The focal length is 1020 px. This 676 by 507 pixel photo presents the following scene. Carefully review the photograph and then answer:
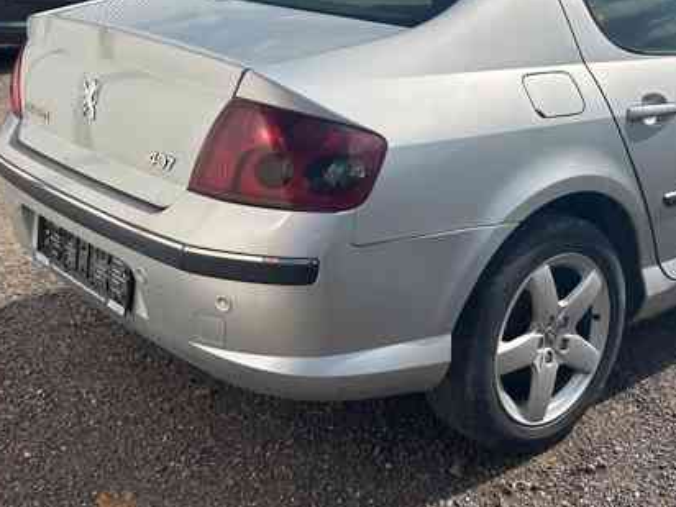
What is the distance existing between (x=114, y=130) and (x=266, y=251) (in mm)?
677

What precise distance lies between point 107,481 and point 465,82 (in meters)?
1.47

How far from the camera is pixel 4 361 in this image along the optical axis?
361cm

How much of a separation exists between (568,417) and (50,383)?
1.67 metres

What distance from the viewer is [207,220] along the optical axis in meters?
2.50

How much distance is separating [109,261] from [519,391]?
4.03 feet

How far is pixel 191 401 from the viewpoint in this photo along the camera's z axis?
334 cm

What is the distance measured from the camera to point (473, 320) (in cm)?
275

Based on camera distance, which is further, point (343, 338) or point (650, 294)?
point (650, 294)

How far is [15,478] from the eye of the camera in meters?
2.97

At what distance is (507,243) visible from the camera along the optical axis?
2.76 meters

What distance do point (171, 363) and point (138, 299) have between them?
0.88 meters

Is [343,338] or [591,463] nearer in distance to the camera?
[343,338]

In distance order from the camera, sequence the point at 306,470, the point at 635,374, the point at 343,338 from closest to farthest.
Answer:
the point at 343,338
the point at 306,470
the point at 635,374

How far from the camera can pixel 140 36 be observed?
2.83 m

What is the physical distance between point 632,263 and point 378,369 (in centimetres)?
103

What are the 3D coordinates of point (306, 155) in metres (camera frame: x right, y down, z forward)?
(-0.07, -0.23, 2.41)

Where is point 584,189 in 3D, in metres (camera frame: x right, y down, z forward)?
(0.70, -0.18, 2.83)

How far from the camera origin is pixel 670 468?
297 cm

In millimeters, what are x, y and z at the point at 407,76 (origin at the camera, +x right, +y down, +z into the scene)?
(177, -451, 2562)

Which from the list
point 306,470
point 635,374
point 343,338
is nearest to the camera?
point 343,338

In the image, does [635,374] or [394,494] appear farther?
[635,374]

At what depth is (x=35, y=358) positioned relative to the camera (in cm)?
363
